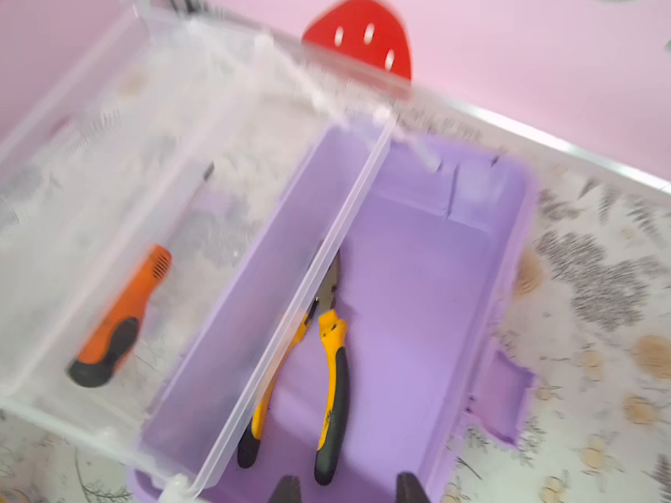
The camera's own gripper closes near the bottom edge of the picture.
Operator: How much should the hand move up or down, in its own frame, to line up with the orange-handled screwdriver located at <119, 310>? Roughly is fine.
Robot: 2 cm down
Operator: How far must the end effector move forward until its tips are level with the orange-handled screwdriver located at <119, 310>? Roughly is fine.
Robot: 12 cm
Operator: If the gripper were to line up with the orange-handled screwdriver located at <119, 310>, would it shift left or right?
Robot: left
